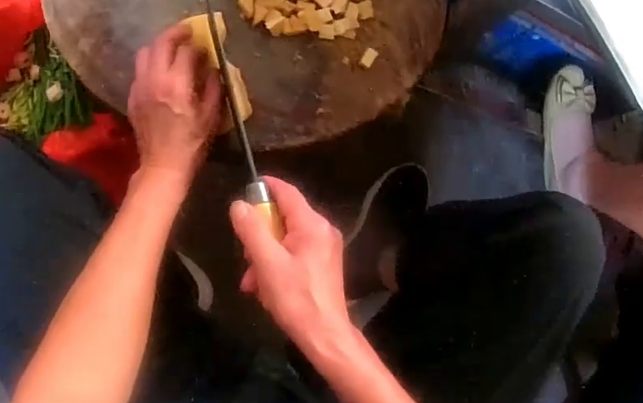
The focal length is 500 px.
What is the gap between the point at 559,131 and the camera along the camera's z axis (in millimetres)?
760

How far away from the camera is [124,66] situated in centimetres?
46.6

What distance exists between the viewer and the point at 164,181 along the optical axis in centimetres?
40.9

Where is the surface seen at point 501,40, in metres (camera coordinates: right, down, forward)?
(0.335, -0.288, 0.840)

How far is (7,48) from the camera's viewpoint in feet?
1.86

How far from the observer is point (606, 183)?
0.70 meters

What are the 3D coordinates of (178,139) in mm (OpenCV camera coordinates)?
(-123, -54, 419)

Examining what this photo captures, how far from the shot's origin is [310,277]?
0.35m

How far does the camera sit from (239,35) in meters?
0.51

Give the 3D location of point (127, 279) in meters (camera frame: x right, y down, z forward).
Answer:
(-0.148, 0.060, 0.361)

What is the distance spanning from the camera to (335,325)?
0.35 meters

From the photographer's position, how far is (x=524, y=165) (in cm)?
93.0
